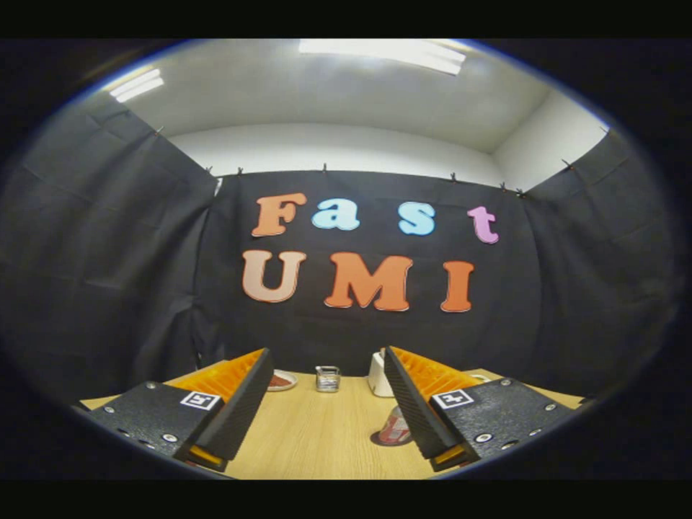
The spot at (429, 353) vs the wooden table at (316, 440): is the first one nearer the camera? No.
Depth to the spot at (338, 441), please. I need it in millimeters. 428 millimeters.
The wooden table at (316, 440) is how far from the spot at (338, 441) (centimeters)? 5.6 centimeters.
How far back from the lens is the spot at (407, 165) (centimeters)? 170.1 centimeters.
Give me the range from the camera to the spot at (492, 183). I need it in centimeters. 175.1 centimeters.
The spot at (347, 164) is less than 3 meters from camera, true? Yes.
